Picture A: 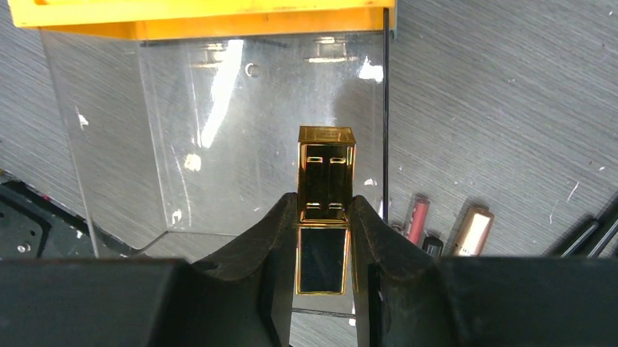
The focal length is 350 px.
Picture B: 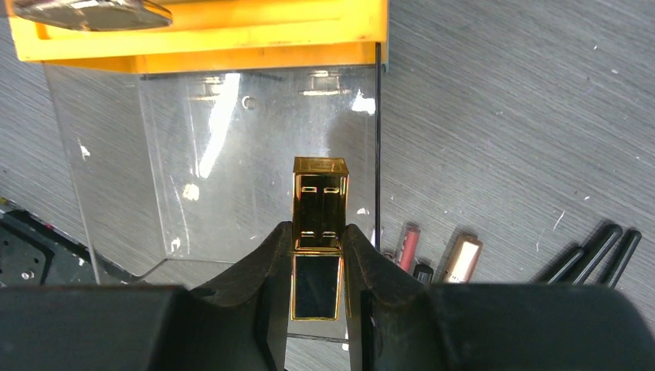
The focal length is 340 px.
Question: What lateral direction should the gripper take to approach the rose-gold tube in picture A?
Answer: right

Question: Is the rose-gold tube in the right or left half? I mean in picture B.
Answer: right

